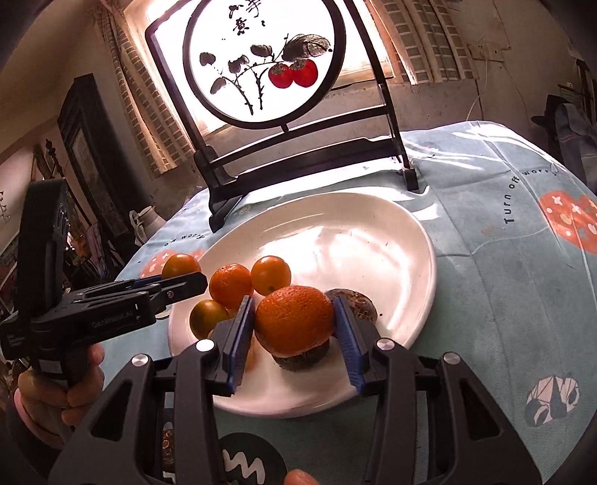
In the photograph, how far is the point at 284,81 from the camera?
0.936 feet

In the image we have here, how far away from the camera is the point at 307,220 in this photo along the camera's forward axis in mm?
290

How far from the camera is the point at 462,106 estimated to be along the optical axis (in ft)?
2.09

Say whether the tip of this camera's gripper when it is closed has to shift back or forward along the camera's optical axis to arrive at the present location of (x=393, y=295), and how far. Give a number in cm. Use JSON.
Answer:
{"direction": "forward", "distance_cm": 3.5}

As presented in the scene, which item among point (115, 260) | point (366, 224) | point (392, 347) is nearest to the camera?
point (392, 347)

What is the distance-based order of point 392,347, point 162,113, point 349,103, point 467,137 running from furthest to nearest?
point 162,113
point 349,103
point 467,137
point 392,347

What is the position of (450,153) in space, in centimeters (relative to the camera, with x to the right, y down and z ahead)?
(26.1, -15.1, 30.0)

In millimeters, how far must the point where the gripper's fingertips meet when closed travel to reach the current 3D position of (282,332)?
27

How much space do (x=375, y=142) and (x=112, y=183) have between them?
1537mm

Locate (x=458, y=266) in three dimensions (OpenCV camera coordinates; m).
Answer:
(0.135, 0.019, 0.157)

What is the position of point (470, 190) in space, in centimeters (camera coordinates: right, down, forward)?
(21.2, -6.4, 21.3)

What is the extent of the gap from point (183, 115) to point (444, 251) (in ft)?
1.50

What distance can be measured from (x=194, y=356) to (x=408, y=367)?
7.2 centimetres

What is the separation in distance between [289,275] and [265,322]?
99 mm

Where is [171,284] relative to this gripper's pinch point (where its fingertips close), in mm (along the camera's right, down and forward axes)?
(-91, -7, 17)

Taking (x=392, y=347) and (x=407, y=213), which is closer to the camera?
(x=392, y=347)

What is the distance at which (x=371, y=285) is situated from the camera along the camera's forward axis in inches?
7.21

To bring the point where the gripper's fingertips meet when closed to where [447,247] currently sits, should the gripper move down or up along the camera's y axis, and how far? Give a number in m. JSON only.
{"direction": "up", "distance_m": 0.032}

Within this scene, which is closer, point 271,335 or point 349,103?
point 271,335

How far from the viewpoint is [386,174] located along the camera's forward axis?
12.88 inches

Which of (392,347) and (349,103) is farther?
(349,103)

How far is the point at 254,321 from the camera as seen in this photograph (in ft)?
0.37

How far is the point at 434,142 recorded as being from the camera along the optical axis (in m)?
0.36

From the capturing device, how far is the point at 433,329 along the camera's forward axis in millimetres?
131

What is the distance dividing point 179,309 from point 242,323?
0.16 metres

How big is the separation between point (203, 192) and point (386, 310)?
2.145ft

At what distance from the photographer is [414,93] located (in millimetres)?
691
